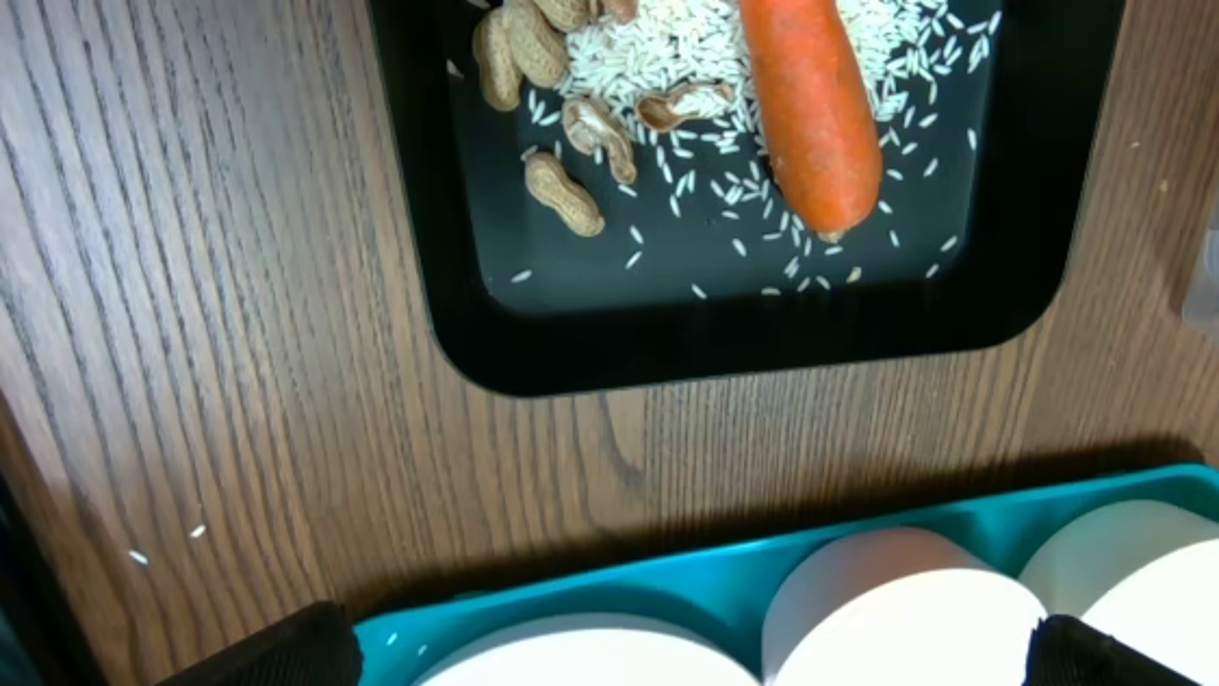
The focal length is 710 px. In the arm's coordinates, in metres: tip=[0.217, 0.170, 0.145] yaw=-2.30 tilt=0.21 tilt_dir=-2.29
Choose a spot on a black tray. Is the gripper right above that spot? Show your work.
Black tray: pixel (601, 326)
Where the gripper would land: (593, 296)
Gap right in the picture ≈ 0.002 m
Gap up in the picture ≈ -0.009 m
Picture right, in the arm's axes = (cos(yaw), sin(yaw)) = (cos(-2.30), sin(-2.30)) = (-0.666, -0.746)
Picture up, in the arm's axes = (-sin(yaw), cos(yaw)) = (0.746, -0.666)
Move = gap right * picture right + gap up * picture up = 0.002 * (-0.666, -0.746) + (-0.009) * (0.746, -0.666) = (-0.008, 0.005) m
Goal = tip + move = (0.217, 0.170) + (-0.008, 0.005) = (0.209, 0.175) m
Distance to move = sqrt((-0.008)^2 + 0.005^2) = 0.009 m
Lined up (within 0.02 m)? 0.009 < 0.02, so yes
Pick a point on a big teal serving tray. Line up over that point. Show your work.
Big teal serving tray: pixel (703, 589)
Where the gripper would land: (593, 296)
Gap right in the picture ≈ 0.039 m
Gap up in the picture ≈ -0.128 m
Picture right, in the arm's axes = (cos(yaw), sin(yaw)) = (cos(-2.30), sin(-2.30)) = (-0.666, -0.746)
Picture up, in the arm's axes = (-sin(yaw), cos(yaw)) = (0.746, -0.666)
Move = gap right * picture right + gap up * picture up = 0.039 * (-0.666, -0.746) + (-0.128) * (0.746, -0.666) = (-0.121, 0.056) m
Goal = tip + move = (0.217, 0.170) + (-0.121, 0.056) = (0.096, 0.226) m
Distance to move = sqrt((-0.121)^2 + 0.056^2) = 0.133 m
Lined up already (within 0.02 m)? 0.133 >= 0.02, so no
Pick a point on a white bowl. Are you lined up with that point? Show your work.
White bowl: pixel (1185, 587)
Where the gripper would land: (593, 296)
Gap right in the picture ≈ 0.228 m
Gap up in the picture ≈ -0.120 m
Picture right, in the arm's axes = (cos(yaw), sin(yaw)) = (cos(-2.30), sin(-2.30)) = (-0.666, -0.746)
Picture up, in the arm's axes = (-sin(yaw), cos(yaw)) = (0.746, -0.666)
Move = gap right * picture right + gap up * picture up = 0.228 * (-0.666, -0.746) + (-0.120) * (0.746, -0.666) = (-0.241, -0.090) m
Goal = tip + move = (0.217, 0.170) + (-0.241, -0.090) = (-0.024, 0.080) m
Distance to move = sqrt((-0.241)^2 + (-0.090)^2) = 0.257 m
Lined up (within 0.02 m)? 0.257 >= 0.02, so no
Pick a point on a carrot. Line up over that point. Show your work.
Carrot: pixel (814, 105)
Where the gripper would land: (593, 296)
Gap right in the picture ≈ 0.058 m
Gap up in the picture ≈ 0.060 m
Picture right, in the arm's axes = (cos(yaw), sin(yaw)) = (cos(-2.30), sin(-2.30)) = (-0.666, -0.746)
Picture up, in the arm's axes = (-sin(yaw), cos(yaw)) = (0.746, -0.666)
Move = gap right * picture right + gap up * picture up = 0.058 * (-0.666, -0.746) + 0.060 * (0.746, -0.666) = (0.006, -0.083) m
Goal = tip + move = (0.217, 0.170) + (0.006, -0.083) = (0.223, 0.087) m
Distance to move = sqrt(0.006^2 + (-0.083)^2) = 0.083 m
Lined up already (within 0.02 m)? 0.083 >= 0.02, so no
